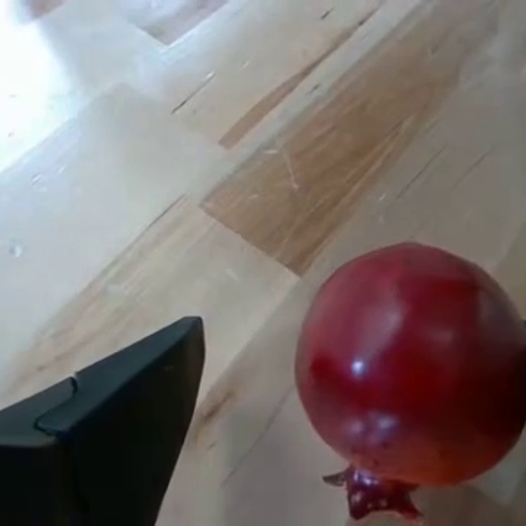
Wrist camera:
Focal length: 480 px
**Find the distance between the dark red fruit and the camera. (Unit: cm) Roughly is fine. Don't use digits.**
Eight centimetres.

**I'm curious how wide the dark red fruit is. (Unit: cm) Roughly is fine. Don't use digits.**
Five centimetres.

